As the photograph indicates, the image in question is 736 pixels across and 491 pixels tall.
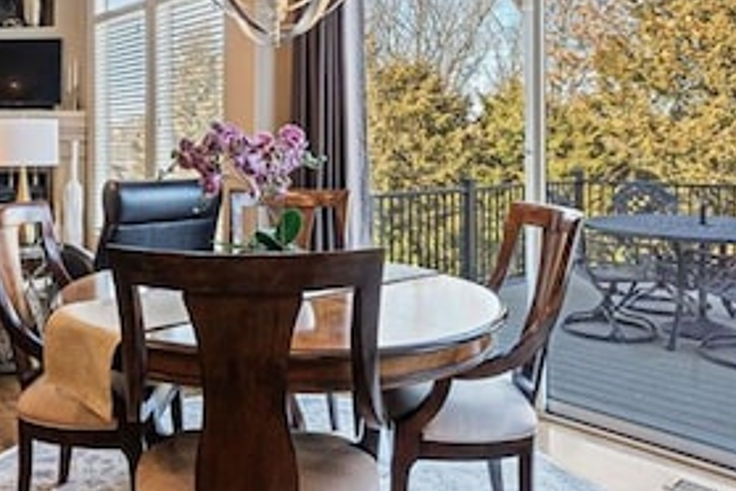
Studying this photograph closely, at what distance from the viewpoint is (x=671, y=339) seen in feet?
11.5

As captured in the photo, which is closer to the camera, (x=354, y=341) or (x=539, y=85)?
(x=354, y=341)

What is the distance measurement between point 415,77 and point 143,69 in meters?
2.91

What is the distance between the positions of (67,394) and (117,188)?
129 cm

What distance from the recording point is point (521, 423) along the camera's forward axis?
2383 millimetres

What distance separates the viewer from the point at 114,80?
6.46 metres

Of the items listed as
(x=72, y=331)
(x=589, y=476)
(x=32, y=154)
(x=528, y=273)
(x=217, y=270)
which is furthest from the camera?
(x=32, y=154)

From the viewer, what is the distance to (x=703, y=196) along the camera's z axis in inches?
126

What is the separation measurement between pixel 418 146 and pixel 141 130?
9.96 feet

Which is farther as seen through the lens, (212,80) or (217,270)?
(212,80)

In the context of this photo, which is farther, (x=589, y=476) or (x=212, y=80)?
(x=212, y=80)

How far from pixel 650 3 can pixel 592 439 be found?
71.0 inches

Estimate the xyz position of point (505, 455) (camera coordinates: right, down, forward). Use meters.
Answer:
(0.36, 0.56, 2.35)

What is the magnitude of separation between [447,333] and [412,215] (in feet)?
7.67

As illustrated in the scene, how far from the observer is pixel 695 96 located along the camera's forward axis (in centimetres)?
316

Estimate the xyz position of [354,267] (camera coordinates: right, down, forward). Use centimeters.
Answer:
(-4, 4, 155)

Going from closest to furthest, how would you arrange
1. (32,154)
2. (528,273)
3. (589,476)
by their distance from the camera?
(589,476)
(528,273)
(32,154)

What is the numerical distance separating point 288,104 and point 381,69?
65cm

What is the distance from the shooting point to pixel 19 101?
674 cm

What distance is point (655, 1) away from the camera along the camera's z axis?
127 inches

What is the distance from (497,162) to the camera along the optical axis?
150 inches

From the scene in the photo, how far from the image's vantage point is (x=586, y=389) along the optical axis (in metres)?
3.77

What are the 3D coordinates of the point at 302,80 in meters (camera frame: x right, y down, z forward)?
(-0.39, -0.95, 4.35)
